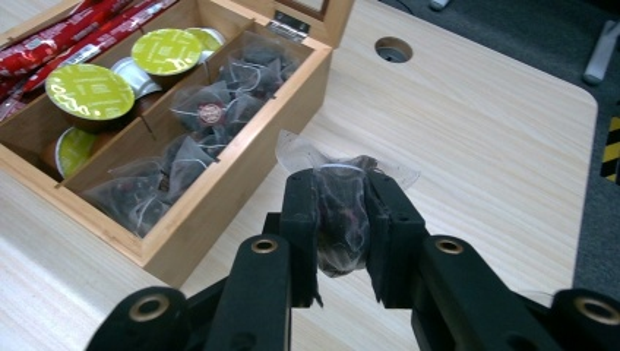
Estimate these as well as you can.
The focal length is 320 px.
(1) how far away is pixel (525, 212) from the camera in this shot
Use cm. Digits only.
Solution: 30.6
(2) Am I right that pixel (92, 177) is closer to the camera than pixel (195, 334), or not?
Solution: no
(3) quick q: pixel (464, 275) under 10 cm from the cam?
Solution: yes
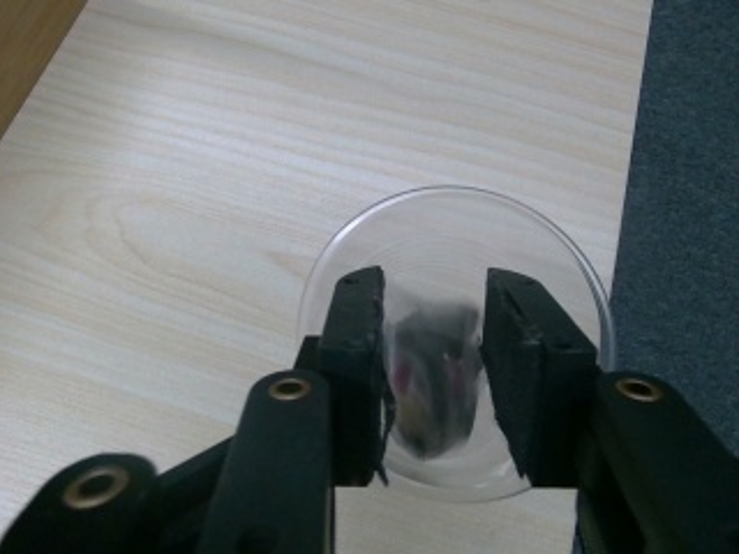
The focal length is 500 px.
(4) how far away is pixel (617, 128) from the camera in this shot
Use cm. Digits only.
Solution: 23.8
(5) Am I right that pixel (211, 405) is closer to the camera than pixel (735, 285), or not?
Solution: yes
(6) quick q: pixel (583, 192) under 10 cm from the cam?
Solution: no
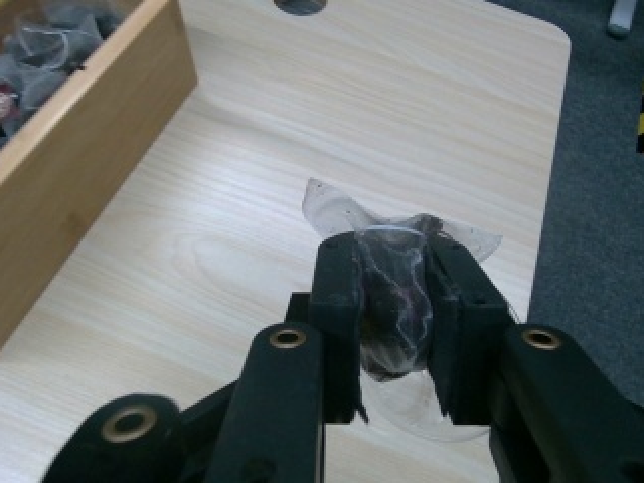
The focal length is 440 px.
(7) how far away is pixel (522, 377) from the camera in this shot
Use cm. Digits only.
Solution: 6.3
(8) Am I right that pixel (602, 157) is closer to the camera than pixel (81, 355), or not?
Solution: no
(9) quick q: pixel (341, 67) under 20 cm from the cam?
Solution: no
